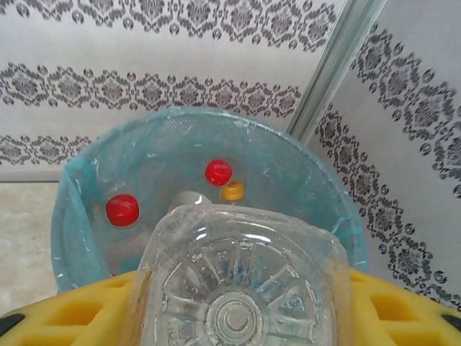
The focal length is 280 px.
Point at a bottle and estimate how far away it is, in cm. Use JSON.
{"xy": [233, 192], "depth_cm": 37.3}
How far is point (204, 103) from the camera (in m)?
0.491
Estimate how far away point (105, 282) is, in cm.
8.1
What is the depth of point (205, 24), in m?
0.388
